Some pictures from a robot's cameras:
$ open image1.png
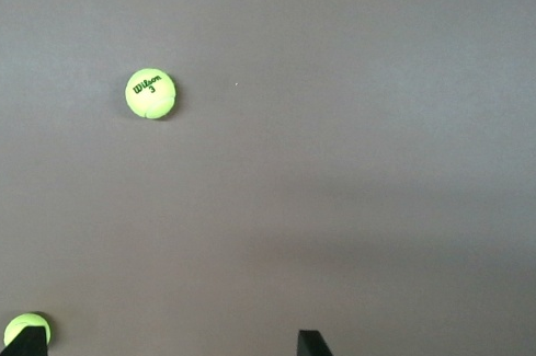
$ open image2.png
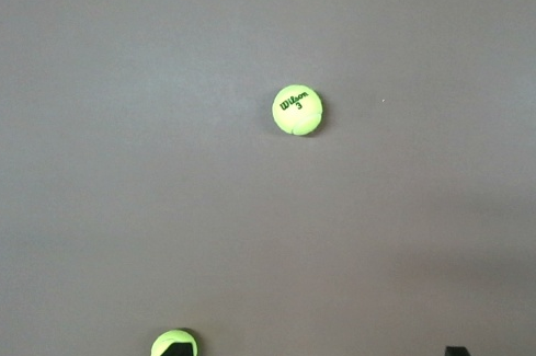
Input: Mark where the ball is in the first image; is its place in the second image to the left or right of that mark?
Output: right
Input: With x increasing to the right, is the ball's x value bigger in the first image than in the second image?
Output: no
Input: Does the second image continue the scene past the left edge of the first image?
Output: yes
